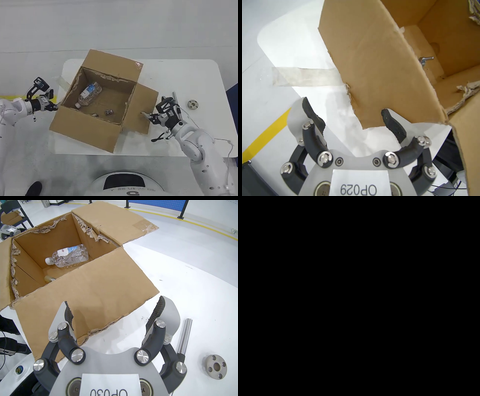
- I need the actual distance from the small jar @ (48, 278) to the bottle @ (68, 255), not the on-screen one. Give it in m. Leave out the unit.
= 0.123
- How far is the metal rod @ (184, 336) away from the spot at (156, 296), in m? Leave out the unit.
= 0.140
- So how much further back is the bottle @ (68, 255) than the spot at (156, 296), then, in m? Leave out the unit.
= 0.051
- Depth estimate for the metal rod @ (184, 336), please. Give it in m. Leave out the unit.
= 0.235
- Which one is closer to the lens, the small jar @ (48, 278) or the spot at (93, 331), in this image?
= spot at (93, 331)
